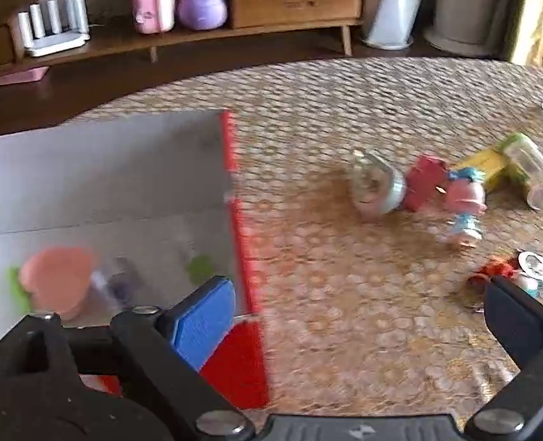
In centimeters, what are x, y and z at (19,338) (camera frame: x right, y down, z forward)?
(-5.6, 2.6, 9.1)

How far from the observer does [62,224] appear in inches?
17.21

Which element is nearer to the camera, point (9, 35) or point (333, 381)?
point (333, 381)

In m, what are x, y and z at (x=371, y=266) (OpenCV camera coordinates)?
(0.083, 0.039, 0.395)

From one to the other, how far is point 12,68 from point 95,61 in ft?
1.386

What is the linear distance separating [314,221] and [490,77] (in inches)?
16.85

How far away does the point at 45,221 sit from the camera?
43.2cm

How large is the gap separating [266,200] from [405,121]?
224mm

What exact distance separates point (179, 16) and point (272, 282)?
153.1 cm

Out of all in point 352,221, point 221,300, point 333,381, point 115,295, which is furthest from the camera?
point 352,221

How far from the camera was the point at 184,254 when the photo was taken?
410 millimetres

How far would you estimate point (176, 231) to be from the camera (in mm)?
431

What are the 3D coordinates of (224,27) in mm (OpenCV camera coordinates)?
(-196, -713, 1674)

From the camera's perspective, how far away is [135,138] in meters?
0.390

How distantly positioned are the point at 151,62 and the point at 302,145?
1.530 meters

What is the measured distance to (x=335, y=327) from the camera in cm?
35.4

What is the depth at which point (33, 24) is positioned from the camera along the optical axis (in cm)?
159.6

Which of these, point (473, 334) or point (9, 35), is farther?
point (9, 35)

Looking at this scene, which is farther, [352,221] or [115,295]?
[352,221]

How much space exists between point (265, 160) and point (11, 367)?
44.5cm

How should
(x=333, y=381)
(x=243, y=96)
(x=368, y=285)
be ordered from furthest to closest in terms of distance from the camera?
1. (x=243, y=96)
2. (x=368, y=285)
3. (x=333, y=381)

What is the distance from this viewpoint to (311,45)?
1.904 m

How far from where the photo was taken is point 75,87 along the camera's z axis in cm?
173.7
